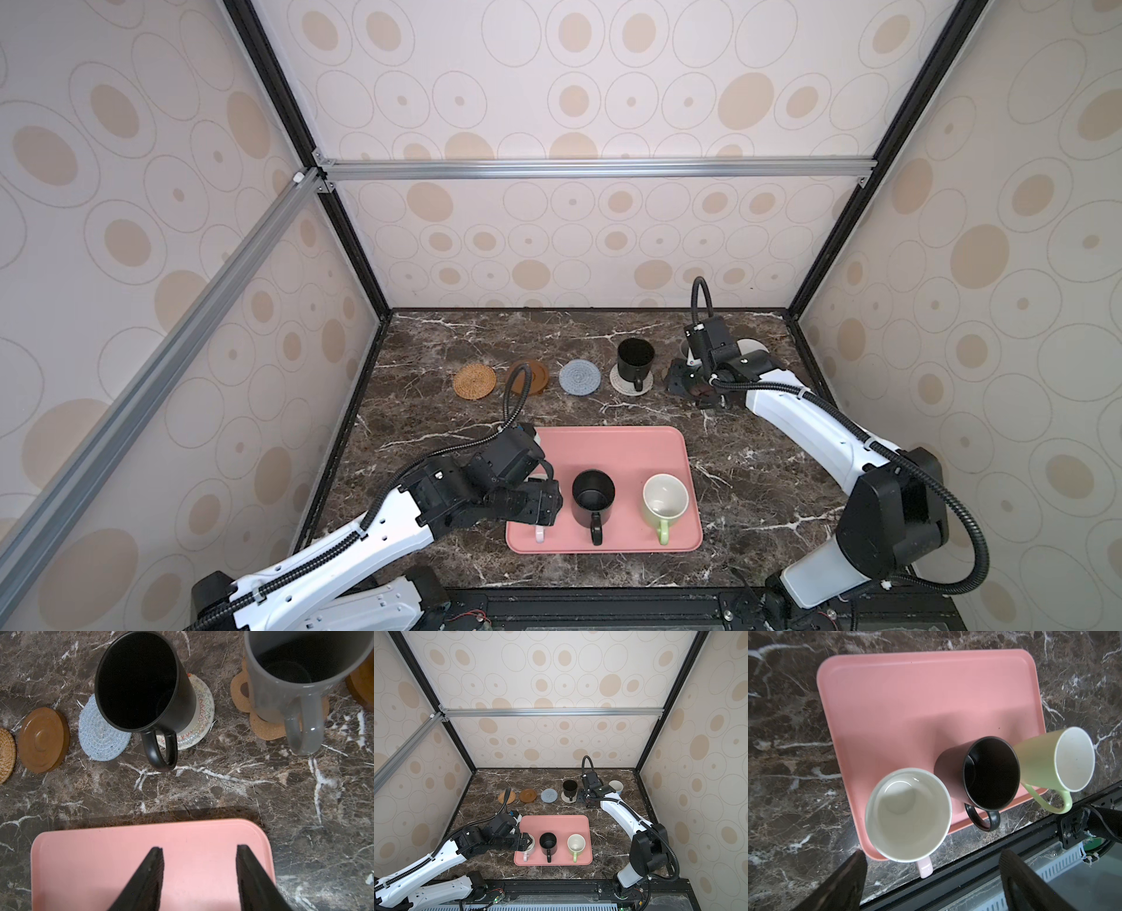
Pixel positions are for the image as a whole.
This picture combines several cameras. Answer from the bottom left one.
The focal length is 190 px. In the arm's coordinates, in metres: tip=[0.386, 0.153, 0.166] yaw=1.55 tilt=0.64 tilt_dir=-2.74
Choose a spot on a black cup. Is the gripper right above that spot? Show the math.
Black cup: at (139, 681)
Spot straight below the gripper: (233, 805)
Error right in the picture ≈ -0.098 m
Error up in the picture ≈ 0.141 m
Picture right, in the arm's axes = (cos(yaw), sin(yaw)) = (cos(1.55), sin(1.55)) = (0.021, 1.000)
Picture up, in the arm's axes = (-sin(yaw), cos(yaw)) = (-1.000, 0.021)
Move = error right × picture right + error up × picture up = -0.098 × (0.021, 1.000) + 0.141 × (-1.000, 0.021) = (-0.143, -0.095) m
Goal = tip + move = (0.386, 0.153) + (-0.143, -0.095) = (0.243, 0.058) m
Distance to move = √((-0.143)² + (-0.095)²) = 0.172 m
Lined up (within 0.02 m)? 0.172 ≥ 0.02, so no
